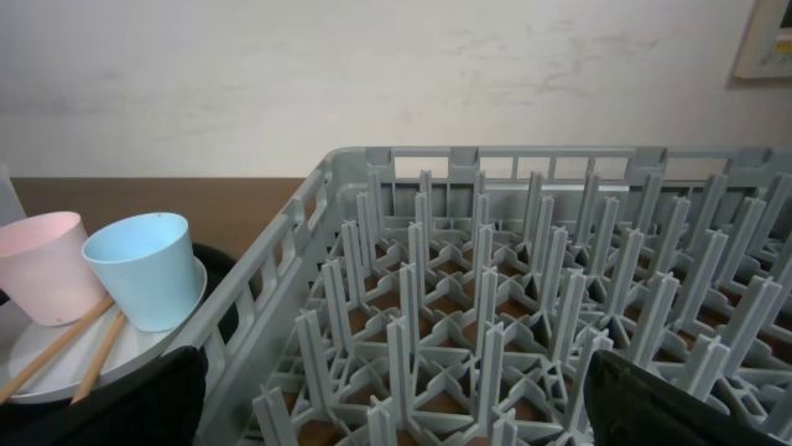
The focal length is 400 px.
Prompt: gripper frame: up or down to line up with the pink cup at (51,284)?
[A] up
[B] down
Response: B

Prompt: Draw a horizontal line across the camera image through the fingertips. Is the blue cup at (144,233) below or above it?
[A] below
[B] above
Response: B

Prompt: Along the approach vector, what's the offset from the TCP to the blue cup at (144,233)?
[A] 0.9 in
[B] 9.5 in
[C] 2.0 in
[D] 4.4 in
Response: B

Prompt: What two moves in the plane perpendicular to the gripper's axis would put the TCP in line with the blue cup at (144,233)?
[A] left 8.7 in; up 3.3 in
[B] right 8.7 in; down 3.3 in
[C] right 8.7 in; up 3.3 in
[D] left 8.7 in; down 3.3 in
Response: D

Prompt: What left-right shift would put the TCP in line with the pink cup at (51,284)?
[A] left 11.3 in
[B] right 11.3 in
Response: A

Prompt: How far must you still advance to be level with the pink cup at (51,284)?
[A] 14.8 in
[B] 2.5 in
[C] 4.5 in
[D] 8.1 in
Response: D

